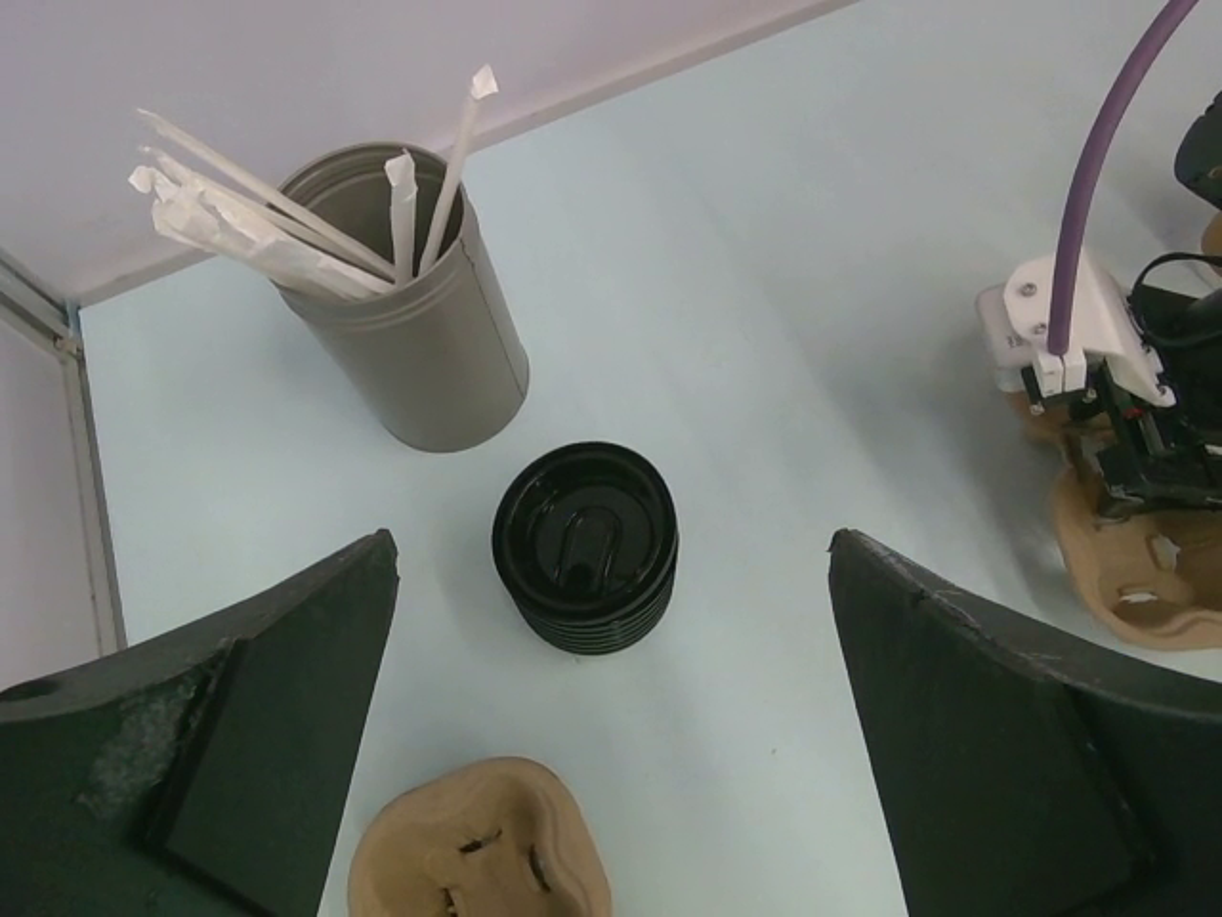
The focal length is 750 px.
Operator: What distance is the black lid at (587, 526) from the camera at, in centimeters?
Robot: 36.8
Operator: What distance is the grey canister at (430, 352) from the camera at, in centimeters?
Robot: 38.8
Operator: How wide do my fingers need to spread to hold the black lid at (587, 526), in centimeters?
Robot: 8.7
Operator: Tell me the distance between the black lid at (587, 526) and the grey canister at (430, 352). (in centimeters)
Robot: 12.3
